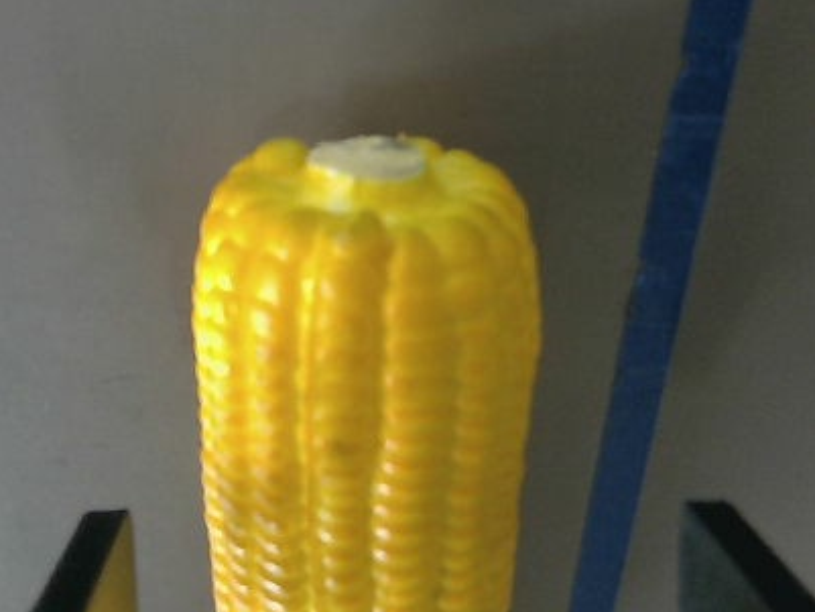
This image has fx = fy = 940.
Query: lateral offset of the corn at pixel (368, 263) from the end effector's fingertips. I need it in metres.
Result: left 0.007 metres
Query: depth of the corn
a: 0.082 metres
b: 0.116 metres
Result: b
